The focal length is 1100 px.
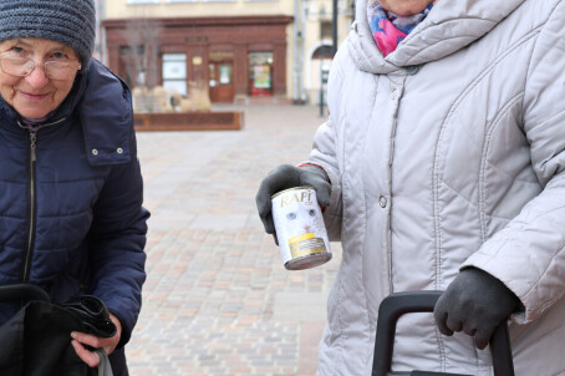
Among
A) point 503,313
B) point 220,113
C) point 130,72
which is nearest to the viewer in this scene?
point 503,313

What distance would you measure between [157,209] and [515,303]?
420 inches

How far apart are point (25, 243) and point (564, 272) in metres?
1.10

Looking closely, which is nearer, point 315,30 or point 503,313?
point 503,313

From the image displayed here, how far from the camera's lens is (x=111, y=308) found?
8.11ft

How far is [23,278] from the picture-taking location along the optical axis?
236cm

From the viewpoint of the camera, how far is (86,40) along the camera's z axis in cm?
231

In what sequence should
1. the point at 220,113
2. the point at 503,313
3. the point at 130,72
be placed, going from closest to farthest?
1. the point at 503,313
2. the point at 220,113
3. the point at 130,72

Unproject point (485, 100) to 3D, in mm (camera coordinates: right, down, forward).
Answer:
(383, -165, 2138)

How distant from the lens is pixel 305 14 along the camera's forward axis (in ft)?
154

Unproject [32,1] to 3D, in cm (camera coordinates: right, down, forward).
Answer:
(-50, -37, 219)

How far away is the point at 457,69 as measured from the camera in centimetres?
218

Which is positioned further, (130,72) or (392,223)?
(130,72)

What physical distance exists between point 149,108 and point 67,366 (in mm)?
28502

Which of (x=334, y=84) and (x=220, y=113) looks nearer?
(x=334, y=84)

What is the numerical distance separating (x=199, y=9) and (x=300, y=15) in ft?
14.2

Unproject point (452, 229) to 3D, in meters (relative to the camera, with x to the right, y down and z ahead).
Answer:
(0.33, 0.08, 2.16)

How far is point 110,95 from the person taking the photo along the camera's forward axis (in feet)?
7.91

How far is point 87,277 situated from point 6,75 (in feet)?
1.86

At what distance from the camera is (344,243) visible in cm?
235

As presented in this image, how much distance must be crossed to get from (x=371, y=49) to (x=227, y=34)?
45.5 metres

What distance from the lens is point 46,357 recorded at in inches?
87.6

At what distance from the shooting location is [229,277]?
8.64 m
